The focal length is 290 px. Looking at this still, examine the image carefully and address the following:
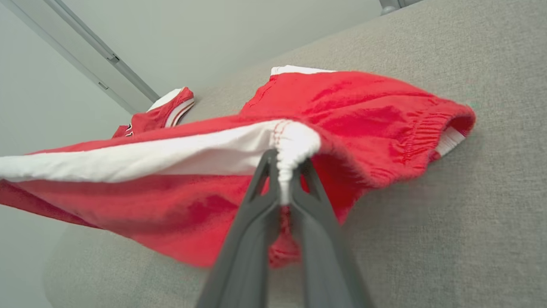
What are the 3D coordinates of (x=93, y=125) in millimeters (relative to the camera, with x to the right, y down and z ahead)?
(-624, -98, 1014)

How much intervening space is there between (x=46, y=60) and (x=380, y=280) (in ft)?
3.751

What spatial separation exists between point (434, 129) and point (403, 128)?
0.053ft

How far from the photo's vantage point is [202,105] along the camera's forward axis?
53.2cm

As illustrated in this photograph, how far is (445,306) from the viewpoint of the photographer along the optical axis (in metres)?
0.159

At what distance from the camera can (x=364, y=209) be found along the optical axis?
21.5 centimetres

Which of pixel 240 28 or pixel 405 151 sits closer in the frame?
pixel 405 151

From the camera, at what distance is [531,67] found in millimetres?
205

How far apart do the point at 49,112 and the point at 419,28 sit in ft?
3.475

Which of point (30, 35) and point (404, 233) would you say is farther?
point (30, 35)

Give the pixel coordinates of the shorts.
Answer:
(358, 99)

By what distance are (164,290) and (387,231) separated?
8.97 inches

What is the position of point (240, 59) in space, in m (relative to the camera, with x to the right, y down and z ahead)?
(-0.104, -0.296, 0.909)

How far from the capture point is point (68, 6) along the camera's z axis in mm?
950

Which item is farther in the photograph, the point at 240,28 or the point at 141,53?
the point at 141,53

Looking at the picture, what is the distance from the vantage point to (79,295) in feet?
1.335

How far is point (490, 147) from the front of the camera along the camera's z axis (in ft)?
0.620

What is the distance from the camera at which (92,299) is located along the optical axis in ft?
1.246
